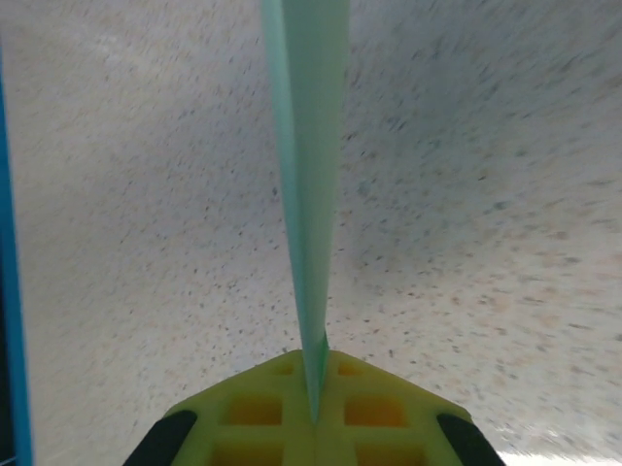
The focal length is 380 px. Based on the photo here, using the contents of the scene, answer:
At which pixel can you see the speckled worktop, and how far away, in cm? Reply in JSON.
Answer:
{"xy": [505, 244], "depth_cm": 18.1}

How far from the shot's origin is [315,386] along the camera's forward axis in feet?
0.232

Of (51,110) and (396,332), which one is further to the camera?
(51,110)

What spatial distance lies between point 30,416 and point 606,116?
59.6 cm

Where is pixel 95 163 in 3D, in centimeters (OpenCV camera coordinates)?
(-21.2, -6.8, 37.0)

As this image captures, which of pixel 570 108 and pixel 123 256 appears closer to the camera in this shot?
pixel 570 108

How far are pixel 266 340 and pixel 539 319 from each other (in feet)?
0.533

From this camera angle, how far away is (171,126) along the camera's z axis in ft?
1.016

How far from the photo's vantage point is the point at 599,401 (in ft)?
0.530

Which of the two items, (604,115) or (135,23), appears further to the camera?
(135,23)

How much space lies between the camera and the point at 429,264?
200 mm

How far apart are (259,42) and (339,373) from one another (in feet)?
0.809

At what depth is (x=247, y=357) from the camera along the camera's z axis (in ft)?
0.870

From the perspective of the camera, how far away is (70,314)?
39.3 cm

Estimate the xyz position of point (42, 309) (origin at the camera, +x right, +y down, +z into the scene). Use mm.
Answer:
(-306, 87, 426)

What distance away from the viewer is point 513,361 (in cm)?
17.9

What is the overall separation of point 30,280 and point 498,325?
0.495 metres

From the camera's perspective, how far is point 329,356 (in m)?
0.084
